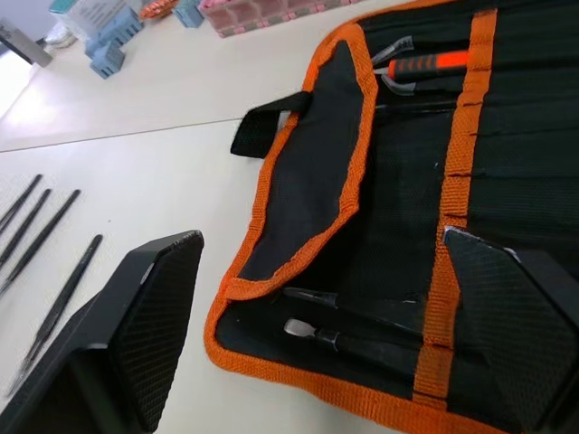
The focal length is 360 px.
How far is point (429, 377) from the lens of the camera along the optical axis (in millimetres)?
113

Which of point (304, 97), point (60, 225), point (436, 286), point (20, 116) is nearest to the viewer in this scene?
point (436, 286)

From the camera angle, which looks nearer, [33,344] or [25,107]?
[33,344]

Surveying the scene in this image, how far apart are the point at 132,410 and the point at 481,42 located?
0.675 ft

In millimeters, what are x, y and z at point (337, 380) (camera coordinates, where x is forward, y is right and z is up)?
(124, 17, -58)

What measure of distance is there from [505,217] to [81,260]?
0.26 meters

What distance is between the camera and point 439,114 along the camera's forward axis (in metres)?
0.17

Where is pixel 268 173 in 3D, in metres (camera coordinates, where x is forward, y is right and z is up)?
(0.195, -0.011, 0.023)

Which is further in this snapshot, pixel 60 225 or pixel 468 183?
pixel 60 225

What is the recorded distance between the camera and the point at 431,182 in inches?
5.89

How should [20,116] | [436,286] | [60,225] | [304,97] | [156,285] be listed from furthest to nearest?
[20,116], [60,225], [304,97], [436,286], [156,285]

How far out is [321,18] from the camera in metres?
0.28

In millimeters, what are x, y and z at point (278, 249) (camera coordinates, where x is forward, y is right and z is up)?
(164, -5, -16)

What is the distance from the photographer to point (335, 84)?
0.662 ft

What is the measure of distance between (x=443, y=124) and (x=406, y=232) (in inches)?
2.24

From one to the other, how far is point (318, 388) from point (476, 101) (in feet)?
0.46

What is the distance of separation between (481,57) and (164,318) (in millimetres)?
182

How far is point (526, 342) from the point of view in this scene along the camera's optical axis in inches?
2.70

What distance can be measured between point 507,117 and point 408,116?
4.4cm

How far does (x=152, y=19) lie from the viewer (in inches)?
18.22

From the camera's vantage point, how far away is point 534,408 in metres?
0.07

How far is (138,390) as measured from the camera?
6.3cm

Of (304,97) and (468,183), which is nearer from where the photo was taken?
(468,183)
